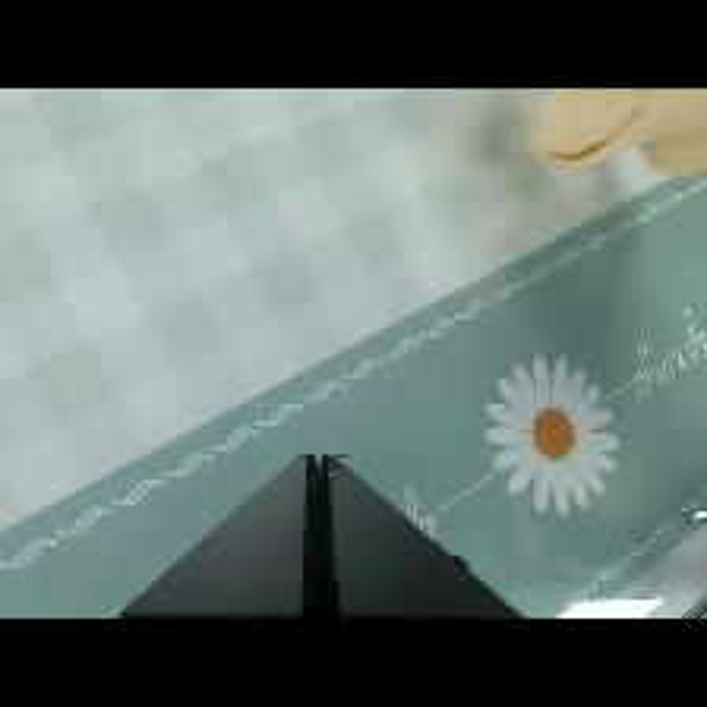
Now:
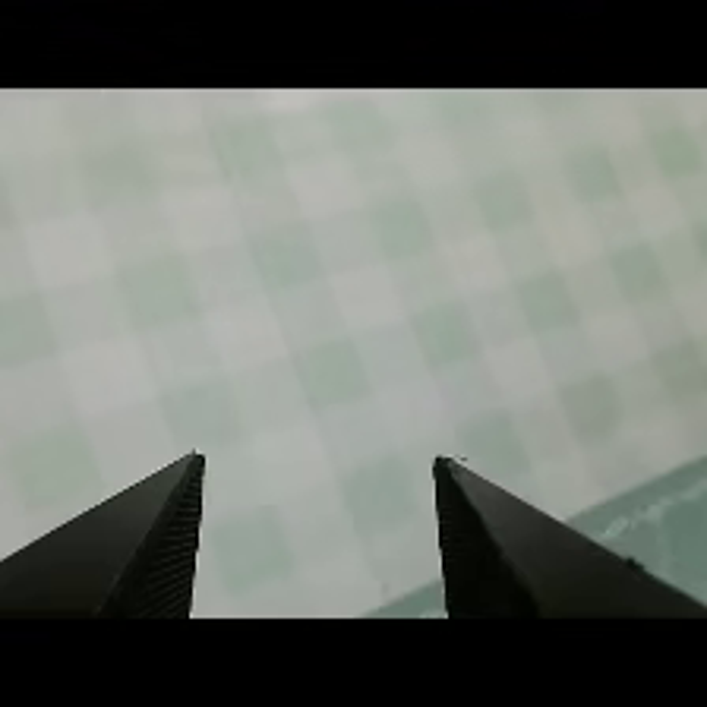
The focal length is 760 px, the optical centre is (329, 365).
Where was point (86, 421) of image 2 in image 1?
out of view
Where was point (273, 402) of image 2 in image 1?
[65, 233]
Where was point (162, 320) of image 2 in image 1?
out of view
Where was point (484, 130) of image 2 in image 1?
out of view
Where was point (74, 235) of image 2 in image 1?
out of view
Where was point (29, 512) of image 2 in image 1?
out of view
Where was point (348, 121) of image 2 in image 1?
out of view
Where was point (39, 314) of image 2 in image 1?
out of view
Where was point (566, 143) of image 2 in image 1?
out of view
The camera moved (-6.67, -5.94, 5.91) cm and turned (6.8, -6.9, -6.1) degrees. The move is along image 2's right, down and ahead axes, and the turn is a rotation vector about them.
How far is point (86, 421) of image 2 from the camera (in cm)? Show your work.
Match in image 1: out of view, so can't triangulate
Estimated depth: about 40.2 cm
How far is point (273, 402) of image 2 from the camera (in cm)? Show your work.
Match in image 1: (65, 233)
Lens distortion: small
Corrected for the turn = (65, 233) rotated by (-6.8, 6.9, 6.1) degrees = (177, 306)
Disparity in x = 177 - 273 = -96 px
Pixels from centre = 177 - 329 = -152 px
Depth = (focal length * move right - pixels from centre * move ahead) / disparity = (760 * (-6.67) - (-152) * 5.91) / (-96) = (-5069.2 - (-898.32)) / (-96) = -4170.88 / (-96) = 43.4 cm
